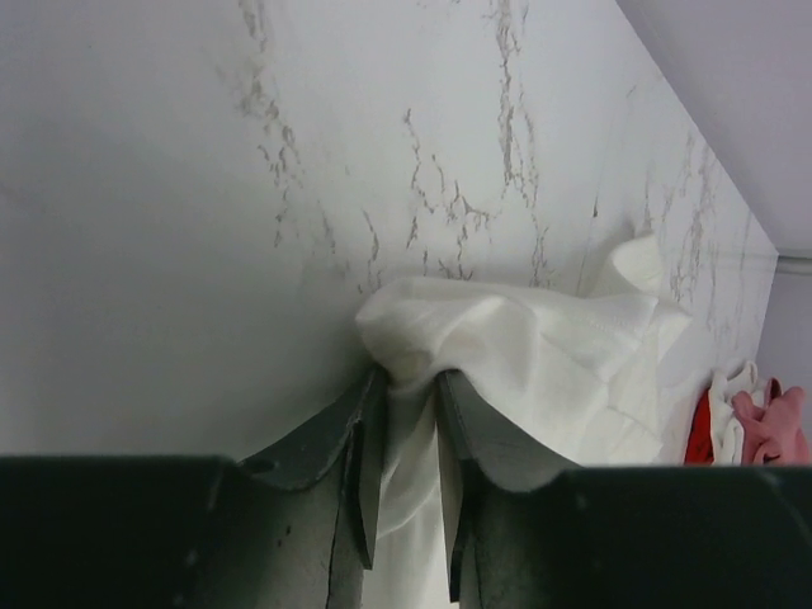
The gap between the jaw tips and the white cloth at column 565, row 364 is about 7.6 cm.
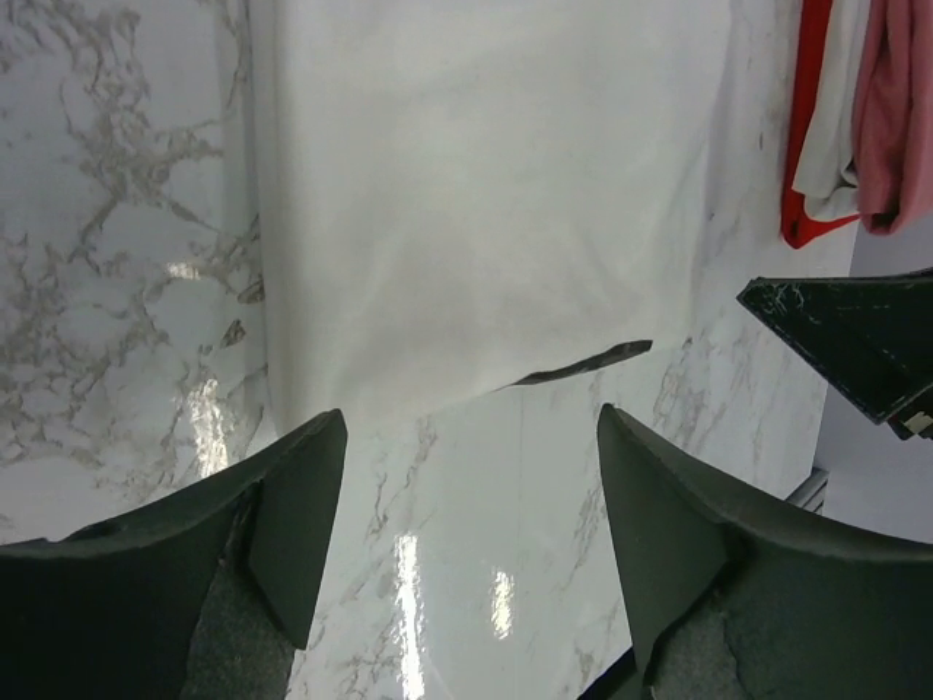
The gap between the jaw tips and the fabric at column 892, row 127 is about 38.9 cm.
